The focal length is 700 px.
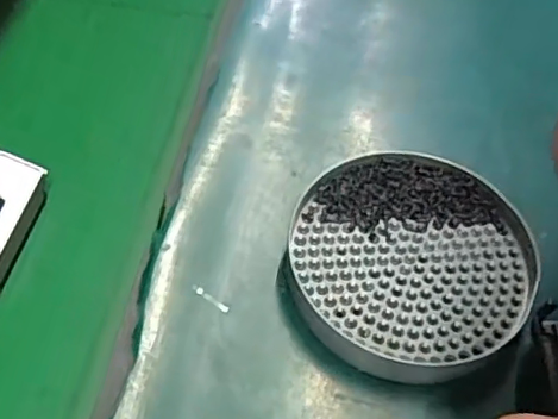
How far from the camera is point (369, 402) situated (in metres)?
0.295

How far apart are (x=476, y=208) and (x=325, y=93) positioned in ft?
0.374

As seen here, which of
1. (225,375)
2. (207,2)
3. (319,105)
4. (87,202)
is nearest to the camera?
(225,375)

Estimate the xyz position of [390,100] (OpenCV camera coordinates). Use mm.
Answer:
(65, -64, 406)

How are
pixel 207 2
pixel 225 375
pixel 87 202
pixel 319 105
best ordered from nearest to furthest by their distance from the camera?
pixel 225 375 → pixel 87 202 → pixel 319 105 → pixel 207 2

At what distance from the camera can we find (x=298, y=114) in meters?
0.390

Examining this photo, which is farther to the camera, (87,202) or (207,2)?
(207,2)

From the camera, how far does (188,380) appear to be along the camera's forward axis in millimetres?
295

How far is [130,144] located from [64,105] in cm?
4.8

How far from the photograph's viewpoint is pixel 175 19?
0.438 meters

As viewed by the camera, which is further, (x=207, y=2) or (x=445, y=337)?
(x=207, y=2)

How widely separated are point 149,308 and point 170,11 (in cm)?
21.6

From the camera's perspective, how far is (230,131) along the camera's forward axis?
1.238 feet

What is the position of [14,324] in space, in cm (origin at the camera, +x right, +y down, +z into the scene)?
(-11.8, 5.1, 31.6)

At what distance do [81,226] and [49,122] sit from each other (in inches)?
2.92

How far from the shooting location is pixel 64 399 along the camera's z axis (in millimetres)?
300

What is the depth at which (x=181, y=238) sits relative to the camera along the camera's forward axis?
13.11 inches

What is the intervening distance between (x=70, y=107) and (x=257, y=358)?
185 mm

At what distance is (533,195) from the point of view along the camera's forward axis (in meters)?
0.370

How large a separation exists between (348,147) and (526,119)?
0.368 ft

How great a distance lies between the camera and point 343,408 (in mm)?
293

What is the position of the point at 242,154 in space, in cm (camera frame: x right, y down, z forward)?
(-1.9, -2.9, 37.1)

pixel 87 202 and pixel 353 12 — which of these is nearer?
pixel 87 202
